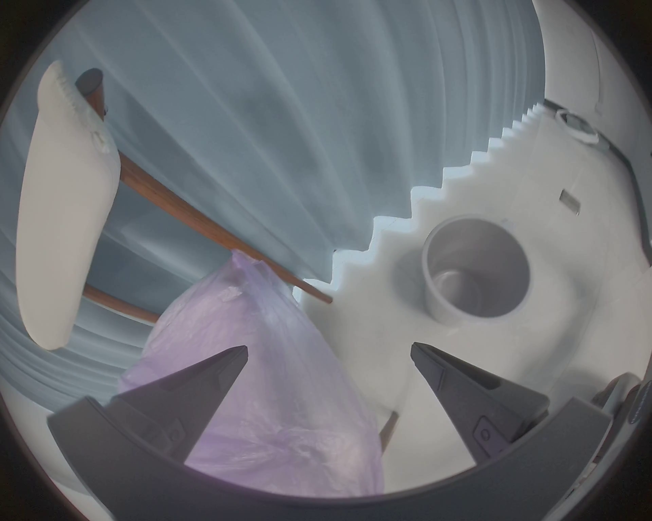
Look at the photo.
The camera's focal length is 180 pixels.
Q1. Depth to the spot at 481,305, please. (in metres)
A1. It's 0.402 m away.

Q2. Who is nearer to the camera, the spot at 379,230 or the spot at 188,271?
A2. Looks like the spot at 188,271.

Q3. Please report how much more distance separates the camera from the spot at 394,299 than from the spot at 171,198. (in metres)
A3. My estimate is 0.376 m.

